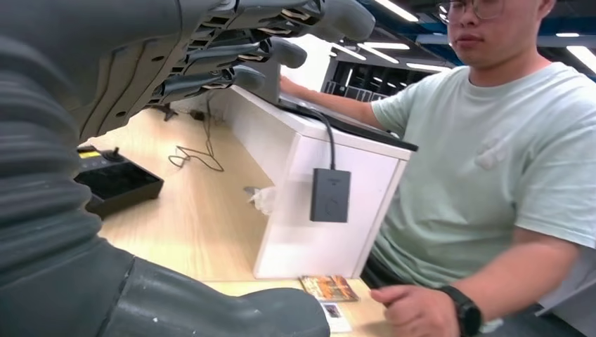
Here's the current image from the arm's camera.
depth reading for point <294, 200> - 0.442 meters.
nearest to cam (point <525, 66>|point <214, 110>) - Point <525, 66>.
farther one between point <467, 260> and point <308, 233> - Point <467, 260>.
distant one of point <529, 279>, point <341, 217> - Point <529, 279>.
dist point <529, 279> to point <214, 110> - 1.577 meters.
